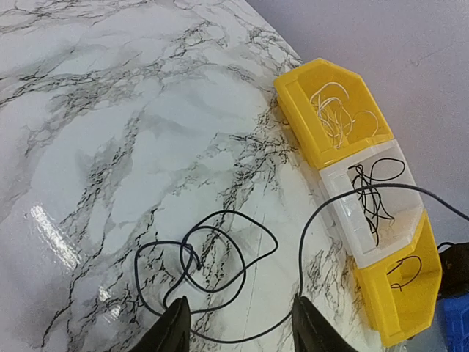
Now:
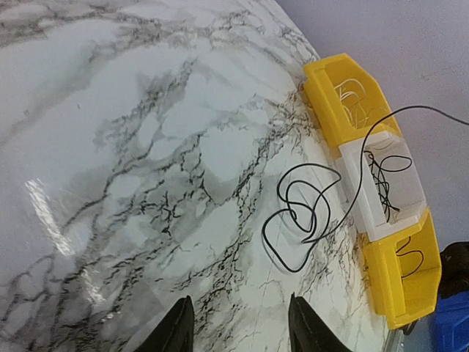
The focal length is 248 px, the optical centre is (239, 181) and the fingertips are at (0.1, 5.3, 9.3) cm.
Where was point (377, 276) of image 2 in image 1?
[368, 300]
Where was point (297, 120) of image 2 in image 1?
[270, 148]
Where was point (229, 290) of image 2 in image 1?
out of view
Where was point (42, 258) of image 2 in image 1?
out of view
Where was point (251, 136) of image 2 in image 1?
[214, 191]
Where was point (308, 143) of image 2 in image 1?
[285, 172]
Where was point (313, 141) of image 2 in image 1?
[290, 168]
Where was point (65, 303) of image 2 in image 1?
out of view
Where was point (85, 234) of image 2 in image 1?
[63, 339]
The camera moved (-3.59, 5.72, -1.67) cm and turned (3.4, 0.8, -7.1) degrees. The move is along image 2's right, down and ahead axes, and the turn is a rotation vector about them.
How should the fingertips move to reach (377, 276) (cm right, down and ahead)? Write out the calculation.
In image 1: (368, 300)
Lens distortion: too large to triangulate
Depth by eye ≈ 25.6 cm
Right of the camera ≈ 16.9 cm
Down from the camera ≈ 11.7 cm
Offset = (right, down, depth) - fingertips = (16.9, 11.7, 25.6) - (0.1, 5.3, 9.3) = (16.8, 6.4, 16.3) cm
Is that point where the fingertips would close? no
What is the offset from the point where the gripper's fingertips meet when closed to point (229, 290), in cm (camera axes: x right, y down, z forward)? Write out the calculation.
In image 1: out of view, so can't triangulate
Depth by eye ≈ 15.1 cm
Right of the camera ≈ -0.7 cm
Down from the camera ≈ 7.1 cm
Offset = (right, down, depth) - fingertips = (-0.7, 7.1, 15.1) - (0.1, 5.3, 9.3) = (-0.8, 1.8, 5.8) cm
Is that point where the fingertips would close? no
